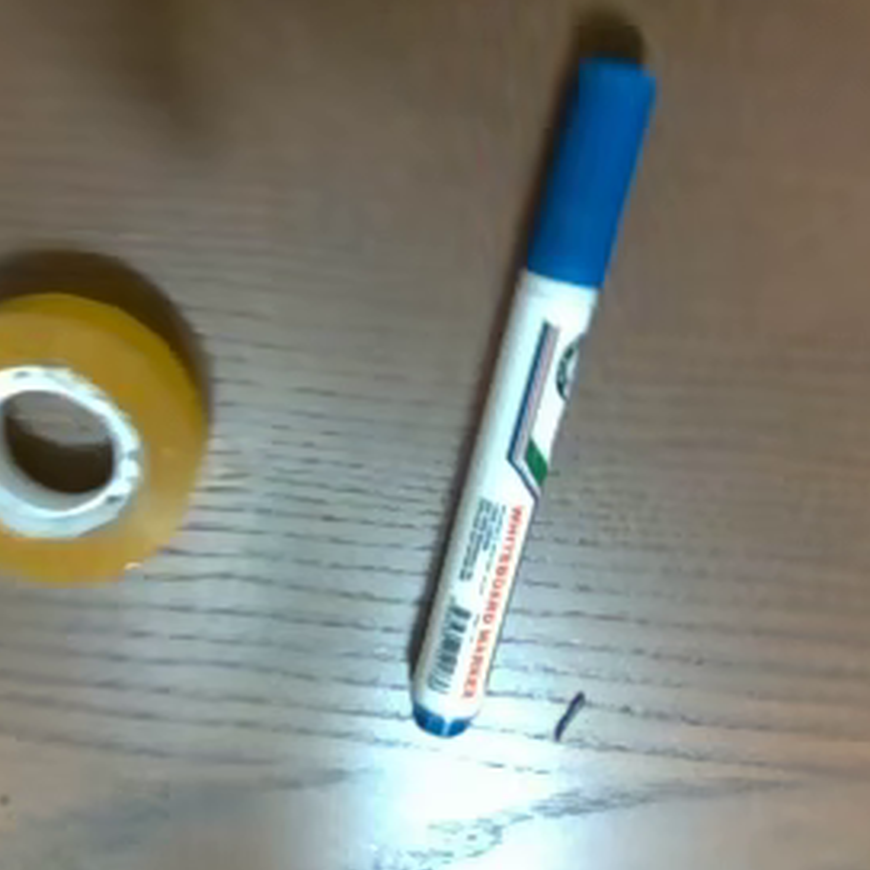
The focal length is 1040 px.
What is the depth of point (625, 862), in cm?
25.5
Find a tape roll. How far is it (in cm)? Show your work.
Location: (49, 343)
Edge pixels: (4, 569), (93, 302)
Size in the image = √((93 - 4)² + (569 - 302)²) = 281 px
Actual size ≈ 5.5 cm
Distance from the camera = focal length × actual size / size in the image = 1040 × 5.5 / 281 = 20.4 cm
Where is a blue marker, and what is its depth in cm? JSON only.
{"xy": [599, 145], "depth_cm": 18.2}
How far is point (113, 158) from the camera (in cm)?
19.4
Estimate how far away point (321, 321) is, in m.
0.205
